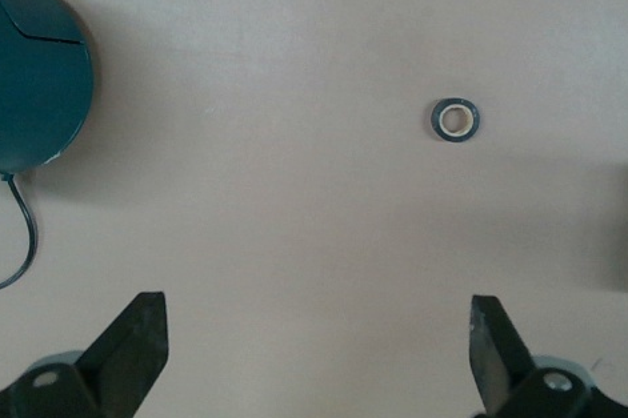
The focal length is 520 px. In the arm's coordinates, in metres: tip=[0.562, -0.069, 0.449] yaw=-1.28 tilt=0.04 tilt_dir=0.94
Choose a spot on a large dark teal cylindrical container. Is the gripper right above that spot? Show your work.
Large dark teal cylindrical container: pixel (4, 51)
Spot straight below the gripper: (352, 164)
Error right in the image ≈ -0.311 m
Error up in the image ≈ 0.127 m
Image right, in the arm's axes = (cos(yaw), sin(yaw)) = (cos(-1.28), sin(-1.28)) = (0.287, -0.958)
Image up, in the arm's axes = (-sin(yaw), cos(yaw)) = (0.958, 0.287)
Move = error right × image right + error up × image up = -0.311 × (0.287, -0.958) + 0.127 × (0.958, 0.287) = (0.032, 0.334) m
Target = tip + move = (0.562, -0.069) + (0.032, 0.334) = (0.594, 0.265) m
Length of the move = √(0.032² + 0.334²) = 0.336 m
Lined up (within 0.02 m)? 0.336 ≥ 0.02, so no
